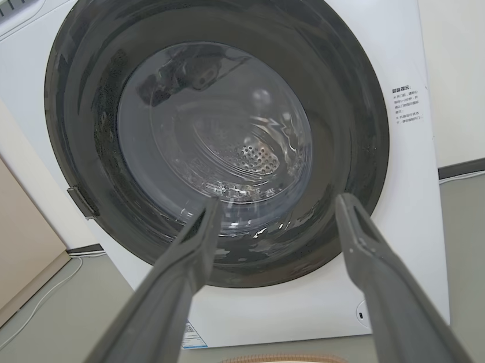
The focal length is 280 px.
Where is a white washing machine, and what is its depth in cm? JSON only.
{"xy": [207, 72], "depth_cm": 39.9}
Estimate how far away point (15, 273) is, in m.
1.218
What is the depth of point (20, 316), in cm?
113.9
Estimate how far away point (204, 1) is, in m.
0.335
